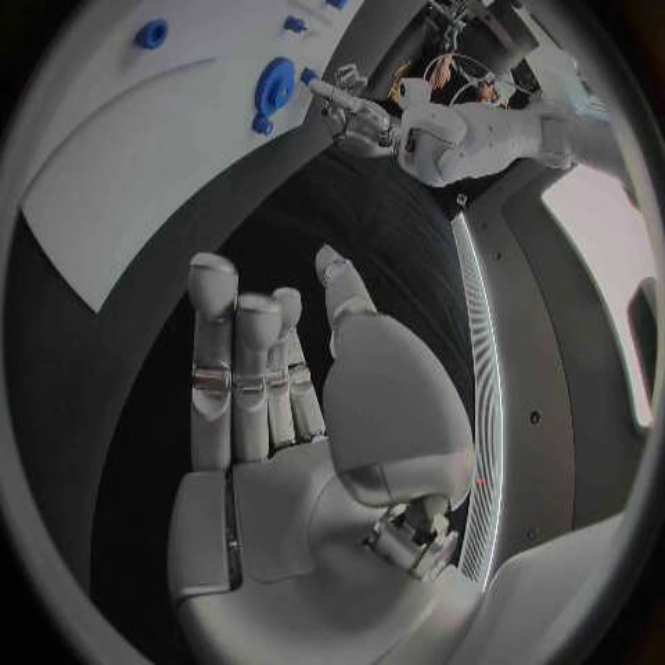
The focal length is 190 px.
camera-nearest of the spot at (432, 302) and the spot at (439, 233):
the spot at (432, 302)
the spot at (392, 252) distance to camera:
1.19 m
farther one between the spot at (190, 251) and the spot at (450, 284):
the spot at (450, 284)
z offset the spot at (413, 196) from the spot at (391, 294):
0.74 m
straight-line distance the spot at (432, 302) to the spot at (392, 252):
0.46 m
point-to-point distance the spot at (439, 233)–the spot at (450, 284):
0.65 m
